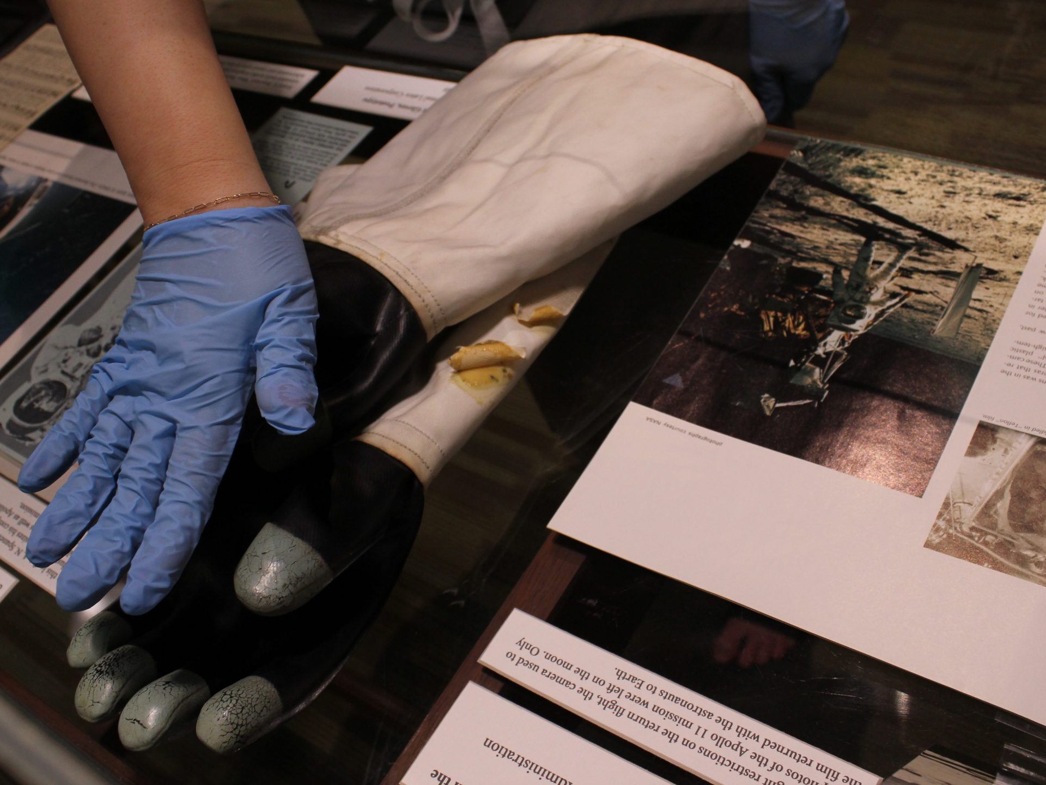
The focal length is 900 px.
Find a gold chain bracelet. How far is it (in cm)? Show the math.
Position in the image: (214, 203)
Edges: (144, 227), (273, 194)
Size in pixels = √((273 - 144)² + (227 - 194)²) = 133 px
True size ≈ 6.4 cm
Distance = focal length · true size / size in pixels = 900 · 6.4 / 133 = 43.3 cm
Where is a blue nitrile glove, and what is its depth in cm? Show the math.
Position in the image: (177, 403)
Edges: (65, 607), (280, 207)
Size in pixels = √((280 - 65)² + (607 - 207)²) = 454 px
True size ≈ 18.8 cm
Distance = focal length · true size / size in pixels = 900 · 18.8 / 454 = 37.3 cm
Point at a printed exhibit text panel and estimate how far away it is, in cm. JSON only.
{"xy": [827, 559], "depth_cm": 35.9}
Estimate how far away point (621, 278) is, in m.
0.502
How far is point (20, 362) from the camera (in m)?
0.549
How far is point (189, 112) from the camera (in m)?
0.449
